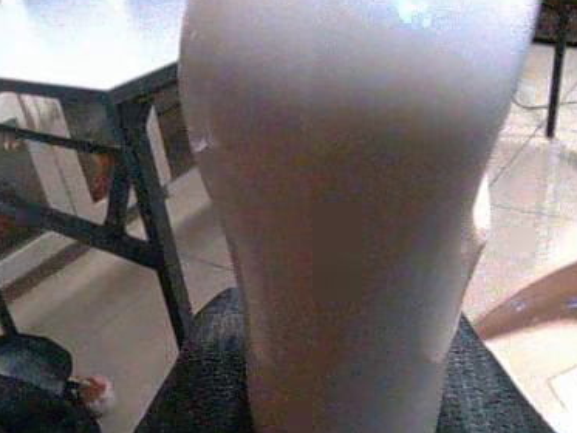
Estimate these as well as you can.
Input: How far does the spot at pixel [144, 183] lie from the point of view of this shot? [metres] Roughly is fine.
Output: The camera is 0.67 m from the spot at pixel [144, 183].
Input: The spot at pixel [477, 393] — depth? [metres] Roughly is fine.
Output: It's about 0.06 m away.
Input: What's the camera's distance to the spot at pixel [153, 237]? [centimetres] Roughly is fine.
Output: Close to 71 cm.
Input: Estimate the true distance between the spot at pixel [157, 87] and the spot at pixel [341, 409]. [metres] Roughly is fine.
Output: The distance is about 0.59 m.
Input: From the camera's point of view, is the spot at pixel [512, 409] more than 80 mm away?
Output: no
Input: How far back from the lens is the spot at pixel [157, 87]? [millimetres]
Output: Its depth is about 610 mm.
